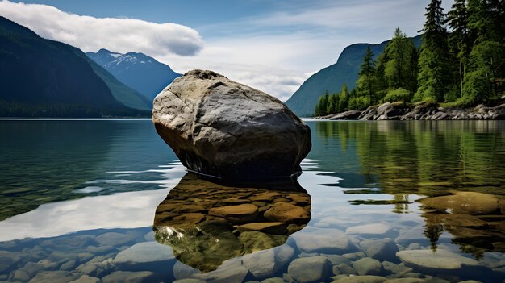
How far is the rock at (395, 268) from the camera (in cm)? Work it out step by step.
Opposite edges: (381, 264), (412, 270)
Real span ≈ 29.6 cm
Apparent span = sqrt((412 - 381)^2 + (270 - 264)^2) = 32 px
Focal length ≈ 360 px
Distance = focal length * real span / apparent span = 360 * 29.6 / 32 = 333.0 cm
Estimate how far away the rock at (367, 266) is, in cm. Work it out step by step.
Opposite edges: (352, 266), (382, 266)
Real span ≈ 28.6 cm
Apparent span = 382 - 352 = 30 px
Distance = focal length * real span / apparent span = 360 * 28.6 / 30 = 343.2 cm
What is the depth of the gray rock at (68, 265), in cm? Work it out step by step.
Opposite edges: (59, 269), (76, 261)
Real span ≈ 18.6 cm
Apparent span = sqrt((76 - 59)^2 + (269 - 261)^2) = 19 px
Distance = focal length * real span / apparent span = 360 * 18.6 / 19 = 352.4 cm
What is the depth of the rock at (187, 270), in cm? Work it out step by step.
Opposite edges: (173, 271), (199, 271)
Real span ≈ 24.6 cm
Apparent span = 199 - 173 = 26 px
Distance = focal length * real span / apparent span = 360 * 24.6 / 26 = 340.6 cm
